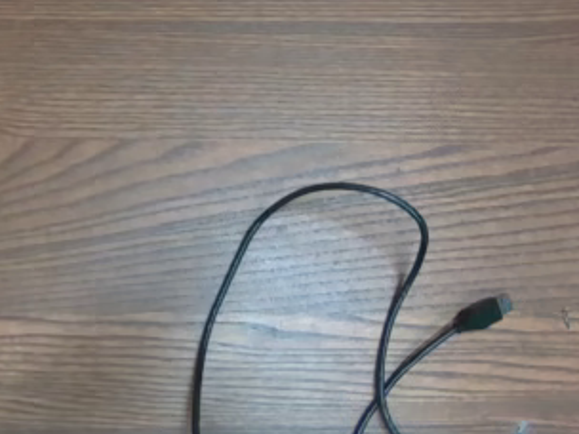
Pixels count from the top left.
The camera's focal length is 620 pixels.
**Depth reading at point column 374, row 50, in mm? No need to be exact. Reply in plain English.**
The distance from the camera to point column 374, row 50 is 466 mm.

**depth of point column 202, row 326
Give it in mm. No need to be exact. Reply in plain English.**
The photo places point column 202, row 326 at a depth of 402 mm.

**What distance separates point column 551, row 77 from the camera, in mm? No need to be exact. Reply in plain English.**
Relative to the camera, point column 551, row 77 sits at a depth of 484 mm.

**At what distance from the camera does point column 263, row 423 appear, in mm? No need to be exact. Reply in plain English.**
Point column 263, row 423 has a depth from the camera of 394 mm.

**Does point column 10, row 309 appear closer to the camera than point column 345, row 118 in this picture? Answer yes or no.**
yes

